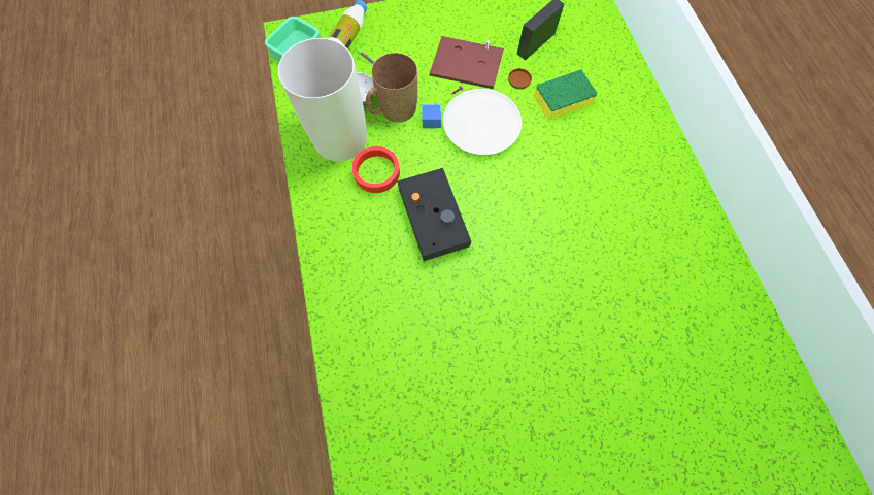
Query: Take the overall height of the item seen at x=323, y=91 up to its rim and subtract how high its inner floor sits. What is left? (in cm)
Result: 20
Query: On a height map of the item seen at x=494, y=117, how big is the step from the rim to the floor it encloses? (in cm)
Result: 1
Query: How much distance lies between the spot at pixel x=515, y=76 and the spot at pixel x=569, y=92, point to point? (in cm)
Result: 13
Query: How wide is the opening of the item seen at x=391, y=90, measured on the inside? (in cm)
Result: 9
